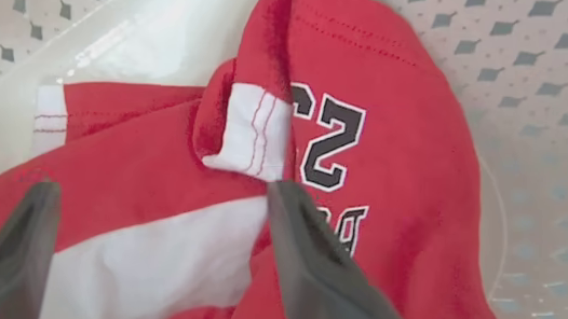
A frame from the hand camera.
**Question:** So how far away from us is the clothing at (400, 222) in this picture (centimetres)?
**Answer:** 17.6

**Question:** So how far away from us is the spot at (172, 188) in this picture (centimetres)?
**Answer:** 16.4

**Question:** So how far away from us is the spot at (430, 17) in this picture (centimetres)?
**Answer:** 21.2

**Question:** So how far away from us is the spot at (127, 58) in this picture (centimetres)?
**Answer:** 21.0

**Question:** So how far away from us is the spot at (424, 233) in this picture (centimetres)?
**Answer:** 17.7

